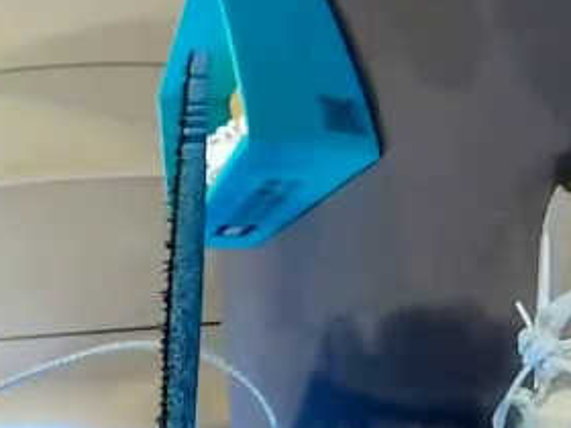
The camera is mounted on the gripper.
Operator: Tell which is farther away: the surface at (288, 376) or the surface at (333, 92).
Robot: surface at (288, 376)
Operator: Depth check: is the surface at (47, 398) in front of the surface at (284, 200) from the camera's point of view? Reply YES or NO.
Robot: NO
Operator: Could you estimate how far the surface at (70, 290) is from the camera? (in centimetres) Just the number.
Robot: 161
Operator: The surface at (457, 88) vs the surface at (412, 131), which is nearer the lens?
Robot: surface at (457, 88)
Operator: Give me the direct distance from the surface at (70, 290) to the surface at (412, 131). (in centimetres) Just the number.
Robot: 164
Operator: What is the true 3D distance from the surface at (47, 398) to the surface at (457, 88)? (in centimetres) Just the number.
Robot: 189
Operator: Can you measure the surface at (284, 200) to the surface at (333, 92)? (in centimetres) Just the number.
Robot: 15
